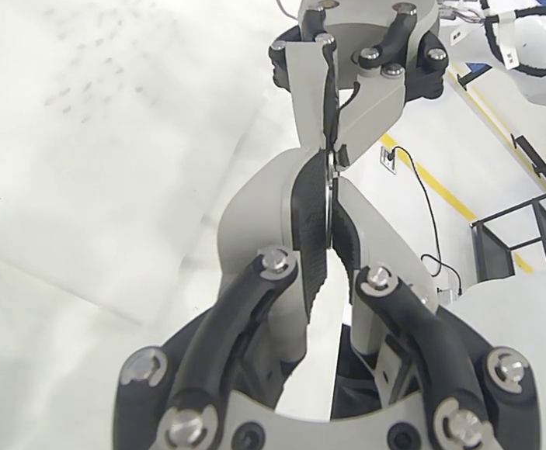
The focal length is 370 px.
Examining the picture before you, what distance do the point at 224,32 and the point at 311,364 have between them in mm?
315

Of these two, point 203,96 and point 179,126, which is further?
point 203,96

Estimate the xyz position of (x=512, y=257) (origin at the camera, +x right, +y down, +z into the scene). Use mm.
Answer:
(1659, 242, 2381)

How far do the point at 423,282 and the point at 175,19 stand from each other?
1.079 feet

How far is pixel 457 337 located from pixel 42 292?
20.5cm

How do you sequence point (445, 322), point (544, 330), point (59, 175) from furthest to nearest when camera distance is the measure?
point (544, 330), point (59, 175), point (445, 322)

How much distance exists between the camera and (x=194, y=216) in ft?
0.900

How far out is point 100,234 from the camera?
9.17 inches

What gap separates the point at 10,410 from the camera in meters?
0.188

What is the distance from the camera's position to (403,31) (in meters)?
0.154

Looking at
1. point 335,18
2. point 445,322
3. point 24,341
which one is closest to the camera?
point 445,322

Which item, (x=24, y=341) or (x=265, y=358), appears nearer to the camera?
(x=265, y=358)

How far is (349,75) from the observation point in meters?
0.181

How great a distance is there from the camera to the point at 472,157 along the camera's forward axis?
2.649 metres

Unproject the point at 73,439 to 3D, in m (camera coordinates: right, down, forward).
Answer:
(-0.095, 0.102, 0.199)

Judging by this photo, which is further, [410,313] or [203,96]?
[203,96]

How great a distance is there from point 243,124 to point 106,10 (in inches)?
5.28

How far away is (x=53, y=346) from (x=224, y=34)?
297 millimetres

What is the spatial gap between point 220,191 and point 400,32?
183 mm

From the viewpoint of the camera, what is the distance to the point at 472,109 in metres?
3.076

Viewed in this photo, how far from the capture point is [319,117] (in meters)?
0.135

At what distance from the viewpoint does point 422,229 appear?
1.844 m

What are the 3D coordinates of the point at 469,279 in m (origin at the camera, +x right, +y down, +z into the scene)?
(1.076, 0.312, 1.941)
